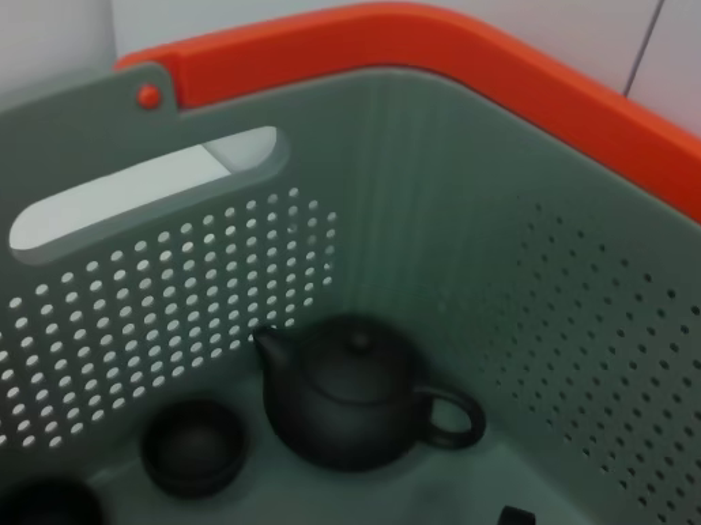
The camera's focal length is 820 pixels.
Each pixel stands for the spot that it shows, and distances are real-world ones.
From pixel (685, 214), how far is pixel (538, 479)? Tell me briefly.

16.9 cm

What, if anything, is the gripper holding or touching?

Nothing that can be seen.

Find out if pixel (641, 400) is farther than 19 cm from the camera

yes

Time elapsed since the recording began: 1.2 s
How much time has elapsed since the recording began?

1.2 s

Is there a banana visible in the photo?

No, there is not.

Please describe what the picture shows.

The picture shows a dark teapot and small dark cups inside a grey-green perforated plastic basket with an orange-red rim.

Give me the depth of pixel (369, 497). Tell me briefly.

About 38.6 cm from the camera.

